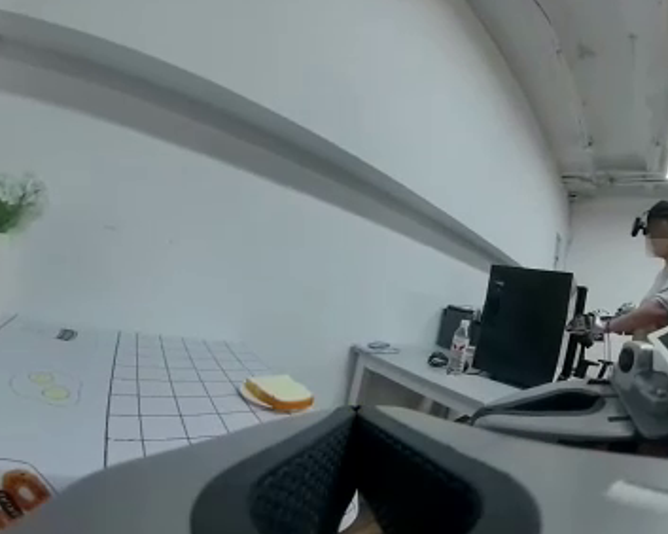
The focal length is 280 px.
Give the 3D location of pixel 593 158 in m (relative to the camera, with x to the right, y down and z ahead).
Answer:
(3.147, -1.367, 2.583)

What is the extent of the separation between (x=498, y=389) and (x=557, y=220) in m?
3.240

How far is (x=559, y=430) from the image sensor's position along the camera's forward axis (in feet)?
0.387

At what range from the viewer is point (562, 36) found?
59.07 inches

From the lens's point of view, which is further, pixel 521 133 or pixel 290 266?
pixel 521 133

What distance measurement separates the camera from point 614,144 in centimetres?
232.0

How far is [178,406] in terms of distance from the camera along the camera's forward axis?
441mm

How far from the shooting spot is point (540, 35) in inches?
58.83

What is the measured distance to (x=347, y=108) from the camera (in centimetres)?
93.3

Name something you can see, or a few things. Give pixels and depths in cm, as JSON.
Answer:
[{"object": "bread", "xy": [279, 392], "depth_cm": 57.1}]

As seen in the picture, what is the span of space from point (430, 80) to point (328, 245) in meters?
0.981

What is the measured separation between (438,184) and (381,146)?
0.407 m

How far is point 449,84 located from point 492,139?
0.585m

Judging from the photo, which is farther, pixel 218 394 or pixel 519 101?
pixel 519 101

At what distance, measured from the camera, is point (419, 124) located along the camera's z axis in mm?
1178

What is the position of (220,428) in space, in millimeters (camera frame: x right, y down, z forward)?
(-183, 254, 405)

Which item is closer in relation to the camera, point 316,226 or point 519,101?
point 316,226

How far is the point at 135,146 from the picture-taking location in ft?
2.287
